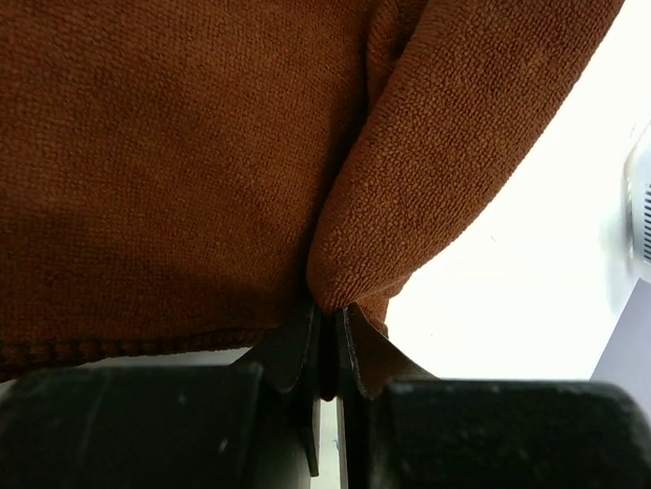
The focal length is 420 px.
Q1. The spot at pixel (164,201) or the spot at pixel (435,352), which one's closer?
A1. Comparing the spot at pixel (435,352) and the spot at pixel (164,201), the smaller distance from the camera belongs to the spot at pixel (164,201).

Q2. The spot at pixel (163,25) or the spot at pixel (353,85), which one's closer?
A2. Comparing the spot at pixel (353,85) and the spot at pixel (163,25), the smaller distance from the camera belongs to the spot at pixel (163,25).

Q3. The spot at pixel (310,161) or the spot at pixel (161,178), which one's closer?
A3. Comparing the spot at pixel (161,178) and the spot at pixel (310,161), the smaller distance from the camera belongs to the spot at pixel (161,178).

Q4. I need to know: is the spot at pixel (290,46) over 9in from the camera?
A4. No

